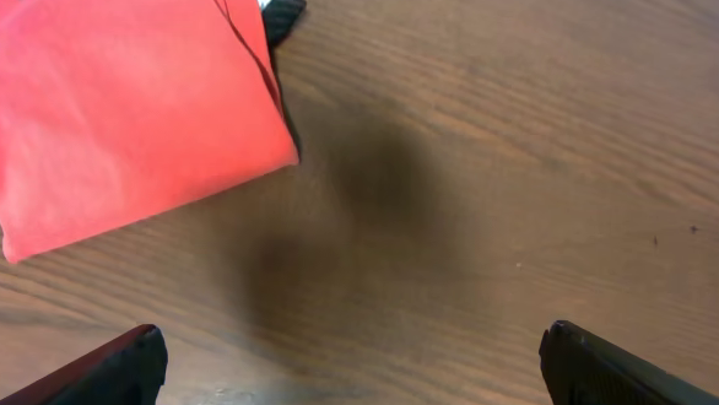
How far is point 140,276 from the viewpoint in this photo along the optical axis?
0.764 feet

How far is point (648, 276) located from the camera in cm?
29.0

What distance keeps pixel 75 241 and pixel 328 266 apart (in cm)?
14.7

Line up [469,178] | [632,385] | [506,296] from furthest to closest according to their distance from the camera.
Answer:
[469,178] > [506,296] > [632,385]

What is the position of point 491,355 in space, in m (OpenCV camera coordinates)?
(0.083, 0.097, 0.252)

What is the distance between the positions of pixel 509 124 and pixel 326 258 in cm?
18.0

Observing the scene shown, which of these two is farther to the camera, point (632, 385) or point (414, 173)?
point (414, 173)

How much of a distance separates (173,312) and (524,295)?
0.223 meters

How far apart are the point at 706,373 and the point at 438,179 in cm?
22.4

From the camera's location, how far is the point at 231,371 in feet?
0.737

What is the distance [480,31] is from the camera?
1.127ft

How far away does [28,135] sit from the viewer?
0.653 feet

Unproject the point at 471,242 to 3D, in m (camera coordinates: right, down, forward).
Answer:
(0.077, 0.027, 0.276)

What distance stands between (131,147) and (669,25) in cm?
48.0

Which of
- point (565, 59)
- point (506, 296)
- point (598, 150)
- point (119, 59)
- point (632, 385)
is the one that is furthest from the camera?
point (565, 59)

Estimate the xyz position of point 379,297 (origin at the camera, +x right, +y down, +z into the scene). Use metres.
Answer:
(0.013, 0.060, 0.253)

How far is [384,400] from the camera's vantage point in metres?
0.233

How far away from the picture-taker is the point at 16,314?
21.5 centimetres

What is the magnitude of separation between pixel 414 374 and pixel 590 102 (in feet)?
0.877

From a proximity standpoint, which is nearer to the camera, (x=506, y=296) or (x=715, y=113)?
(x=506, y=296)

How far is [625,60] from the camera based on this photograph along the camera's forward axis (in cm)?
36.0

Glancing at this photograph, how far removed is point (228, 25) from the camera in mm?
231
